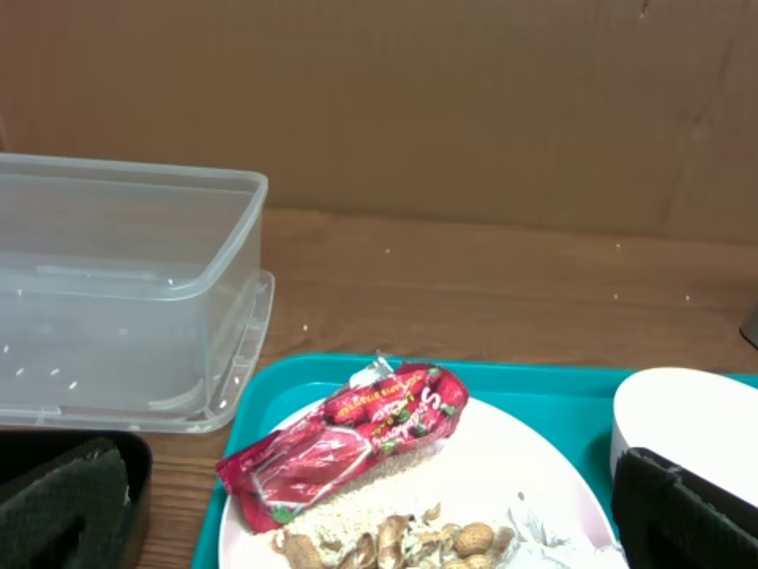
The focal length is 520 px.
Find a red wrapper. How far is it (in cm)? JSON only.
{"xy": [389, 418], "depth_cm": 28.1}
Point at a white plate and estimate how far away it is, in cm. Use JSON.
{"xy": [501, 457], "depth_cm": 29.5}
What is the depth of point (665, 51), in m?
0.519
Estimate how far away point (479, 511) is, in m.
0.261
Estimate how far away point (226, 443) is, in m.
0.305
